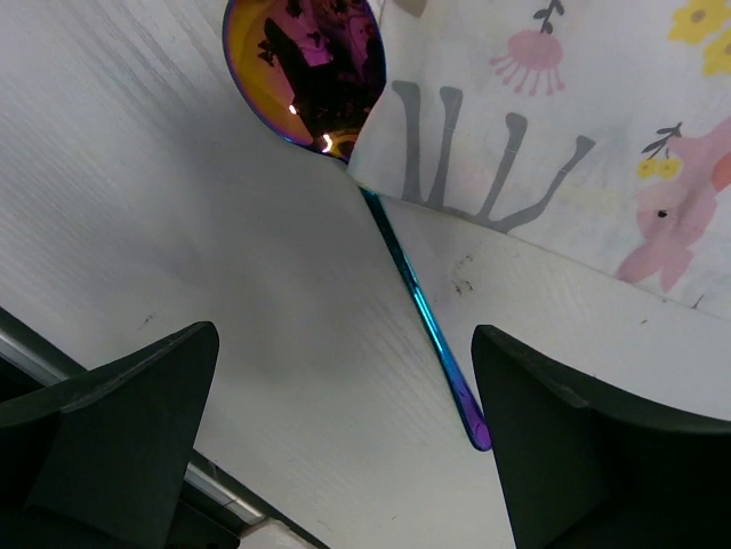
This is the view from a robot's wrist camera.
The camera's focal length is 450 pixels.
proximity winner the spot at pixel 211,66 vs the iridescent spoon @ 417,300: the spot at pixel 211,66
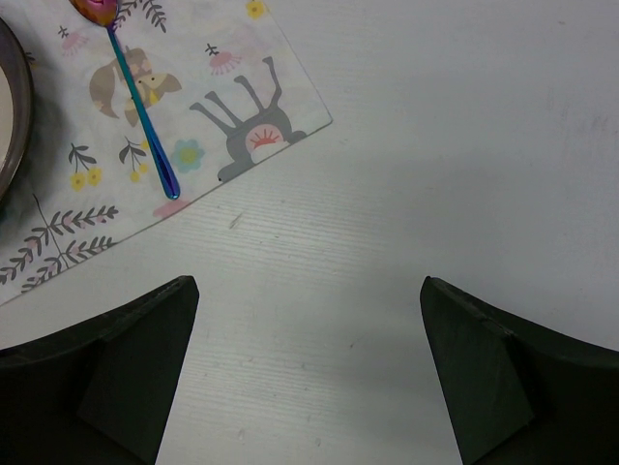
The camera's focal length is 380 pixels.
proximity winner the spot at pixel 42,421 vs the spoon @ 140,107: the spot at pixel 42,421
